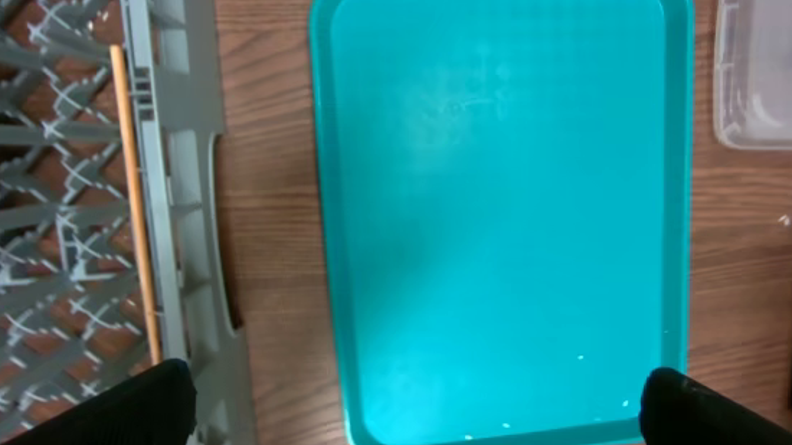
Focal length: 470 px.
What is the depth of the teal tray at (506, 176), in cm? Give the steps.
Real size ≈ 30.6 cm
Edge pixels: (323, 216), (689, 216)
Size in pixels = 689 - 323 = 366 px
Distance from the camera = focal length * real size / size in pixels = 470 * 30.6 / 366 = 39.3 cm
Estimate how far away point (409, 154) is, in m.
0.375
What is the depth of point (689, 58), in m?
0.380
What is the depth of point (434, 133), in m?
0.375
